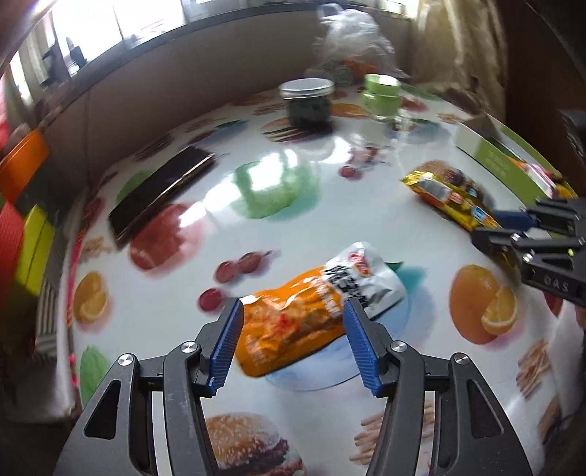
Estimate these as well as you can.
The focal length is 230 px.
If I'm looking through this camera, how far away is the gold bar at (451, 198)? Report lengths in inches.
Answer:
6.2 in
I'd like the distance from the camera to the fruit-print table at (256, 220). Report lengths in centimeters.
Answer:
19.5 cm
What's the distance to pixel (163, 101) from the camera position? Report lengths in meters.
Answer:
0.345 m
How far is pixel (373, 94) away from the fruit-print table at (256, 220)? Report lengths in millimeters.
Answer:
248 mm
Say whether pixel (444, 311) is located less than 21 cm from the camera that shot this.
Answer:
yes
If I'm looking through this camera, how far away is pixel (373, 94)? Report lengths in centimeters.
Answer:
25.1 cm
